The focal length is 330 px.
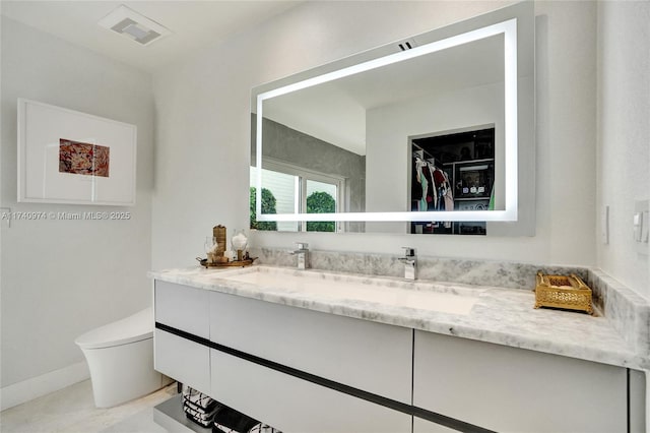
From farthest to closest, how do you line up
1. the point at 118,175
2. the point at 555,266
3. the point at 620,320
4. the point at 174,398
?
the point at 118,175, the point at 174,398, the point at 555,266, the point at 620,320

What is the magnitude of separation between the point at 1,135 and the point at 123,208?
2.71ft

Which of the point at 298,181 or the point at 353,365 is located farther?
the point at 298,181

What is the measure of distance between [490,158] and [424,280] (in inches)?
22.6

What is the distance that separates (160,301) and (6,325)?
1216 mm

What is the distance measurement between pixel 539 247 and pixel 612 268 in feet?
0.95

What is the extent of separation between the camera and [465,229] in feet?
4.55

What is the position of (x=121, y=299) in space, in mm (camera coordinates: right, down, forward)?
(-1602, 651, 2617)

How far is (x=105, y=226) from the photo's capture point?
2.52 meters

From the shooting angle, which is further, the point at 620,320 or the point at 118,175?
the point at 118,175

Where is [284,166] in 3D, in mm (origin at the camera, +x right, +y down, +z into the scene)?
(-239, -300, 1982)

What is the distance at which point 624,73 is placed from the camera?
0.89 metres

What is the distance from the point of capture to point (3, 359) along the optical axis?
2.02 meters

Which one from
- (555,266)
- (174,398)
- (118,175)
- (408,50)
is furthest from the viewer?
(118,175)

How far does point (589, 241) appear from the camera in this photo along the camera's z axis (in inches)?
45.9

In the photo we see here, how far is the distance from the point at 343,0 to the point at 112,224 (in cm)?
225

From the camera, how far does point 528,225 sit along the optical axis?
1.26 m

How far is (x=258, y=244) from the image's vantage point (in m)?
2.09

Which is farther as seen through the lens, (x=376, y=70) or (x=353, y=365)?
(x=376, y=70)

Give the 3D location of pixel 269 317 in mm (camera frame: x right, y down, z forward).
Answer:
(-204, 373, 1227)

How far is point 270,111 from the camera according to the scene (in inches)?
79.7

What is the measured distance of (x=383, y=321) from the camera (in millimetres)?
943

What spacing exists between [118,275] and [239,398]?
71.9 inches
